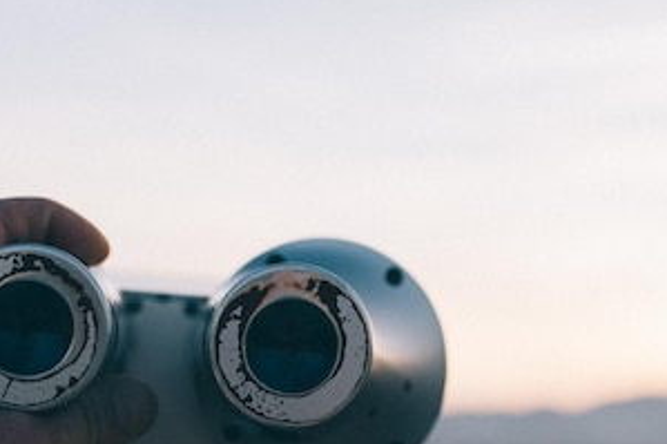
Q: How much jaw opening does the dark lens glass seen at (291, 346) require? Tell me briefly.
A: 32 millimeters
